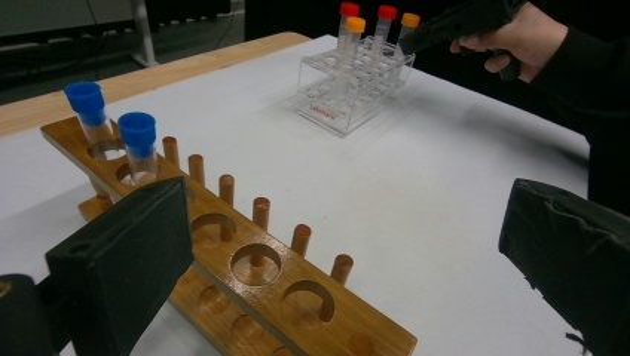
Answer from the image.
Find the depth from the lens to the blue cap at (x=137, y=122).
about 160 millimetres

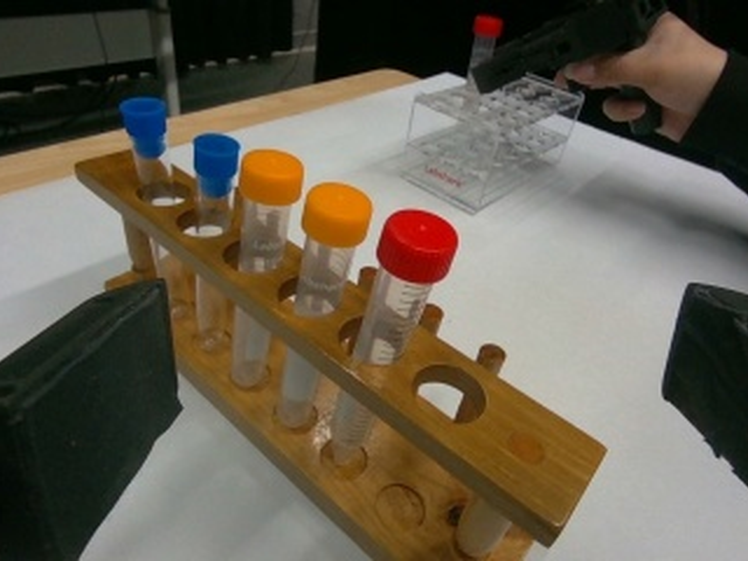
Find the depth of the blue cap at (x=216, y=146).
about 183 millimetres

